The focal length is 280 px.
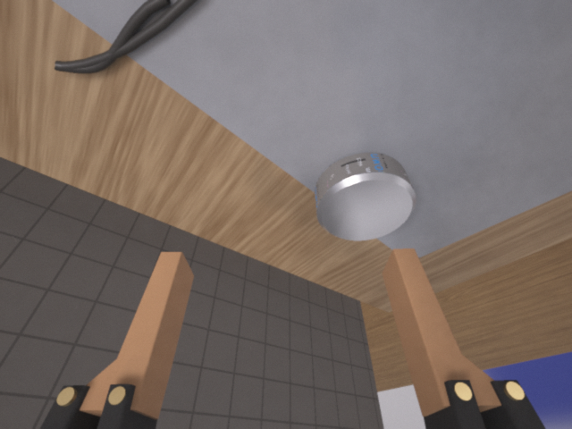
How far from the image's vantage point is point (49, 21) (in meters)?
0.169

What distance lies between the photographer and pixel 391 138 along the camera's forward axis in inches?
8.95

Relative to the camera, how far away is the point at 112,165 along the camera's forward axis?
0.250 meters

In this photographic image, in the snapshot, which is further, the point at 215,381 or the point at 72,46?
the point at 215,381

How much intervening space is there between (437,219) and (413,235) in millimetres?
32

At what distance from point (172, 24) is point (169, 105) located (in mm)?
55

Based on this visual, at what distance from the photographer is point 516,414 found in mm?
78

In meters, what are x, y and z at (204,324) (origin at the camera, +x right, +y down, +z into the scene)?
(-0.099, 0.133, 0.336)

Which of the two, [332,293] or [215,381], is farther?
[332,293]

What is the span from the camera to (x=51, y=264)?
277mm

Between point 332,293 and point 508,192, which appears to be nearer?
point 508,192

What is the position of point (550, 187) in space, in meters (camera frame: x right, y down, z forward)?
(0.253, -0.026, 0.266)

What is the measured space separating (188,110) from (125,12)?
65 mm

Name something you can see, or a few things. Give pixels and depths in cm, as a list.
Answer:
- can (364,197): 22.8 cm

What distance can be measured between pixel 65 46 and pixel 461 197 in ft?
1.126

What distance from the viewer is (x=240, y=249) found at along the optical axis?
1.127ft

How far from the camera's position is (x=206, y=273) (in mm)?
377

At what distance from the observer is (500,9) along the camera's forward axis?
6.46 inches
